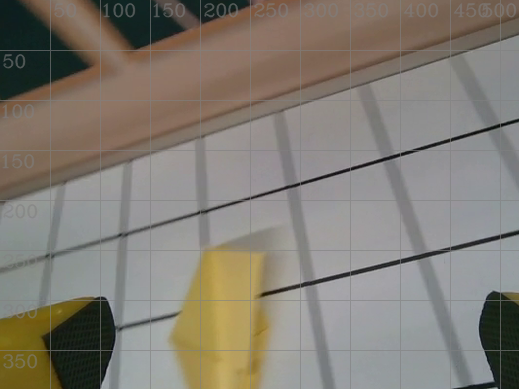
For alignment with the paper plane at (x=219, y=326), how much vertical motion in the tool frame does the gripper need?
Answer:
Down by 19.5cm.
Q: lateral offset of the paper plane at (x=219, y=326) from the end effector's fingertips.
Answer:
Left by 6.2cm.
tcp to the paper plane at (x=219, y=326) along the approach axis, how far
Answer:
17.1cm.
